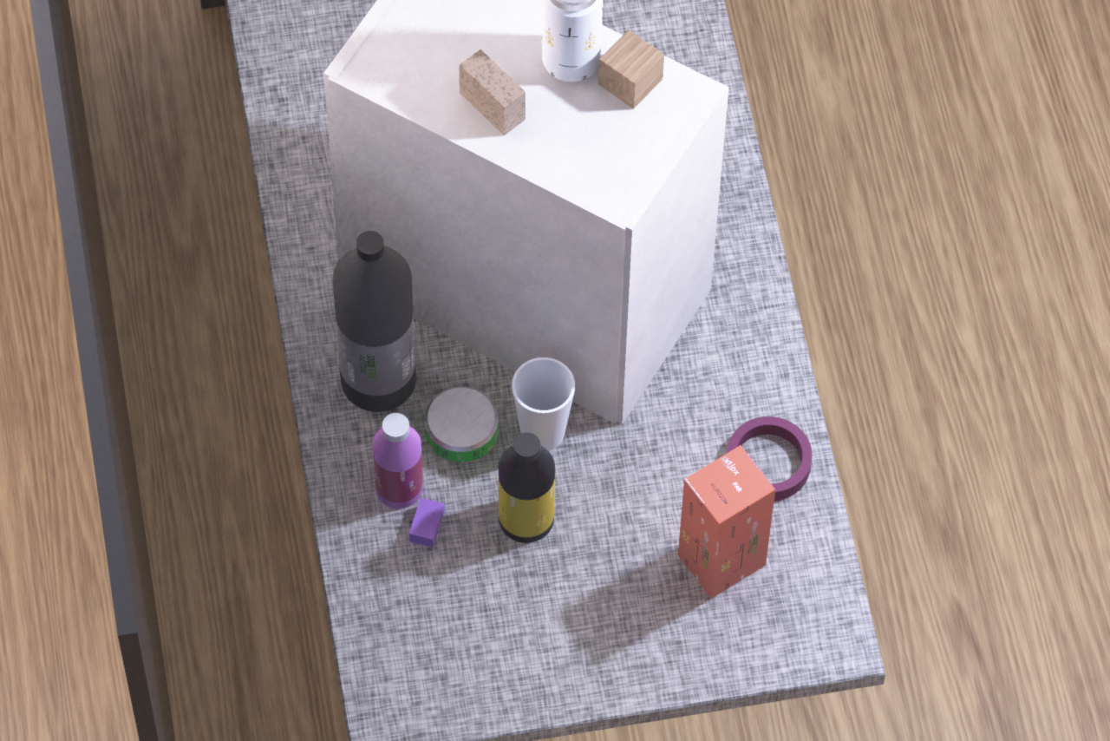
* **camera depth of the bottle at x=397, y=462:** 443 cm
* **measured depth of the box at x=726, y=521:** 432 cm
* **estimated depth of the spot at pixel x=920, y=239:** 575 cm
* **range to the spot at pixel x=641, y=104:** 427 cm
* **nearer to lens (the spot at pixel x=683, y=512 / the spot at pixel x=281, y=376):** the spot at pixel x=683, y=512
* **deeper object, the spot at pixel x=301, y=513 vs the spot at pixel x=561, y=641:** the spot at pixel x=301, y=513
